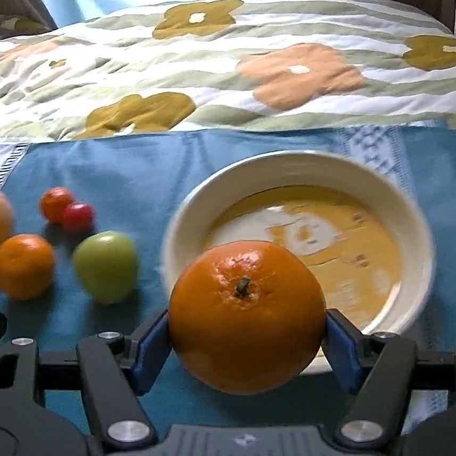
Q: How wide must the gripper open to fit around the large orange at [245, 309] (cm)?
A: Around 5.1 cm across.
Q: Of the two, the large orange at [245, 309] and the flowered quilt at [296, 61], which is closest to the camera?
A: Pretty sure it's the large orange.
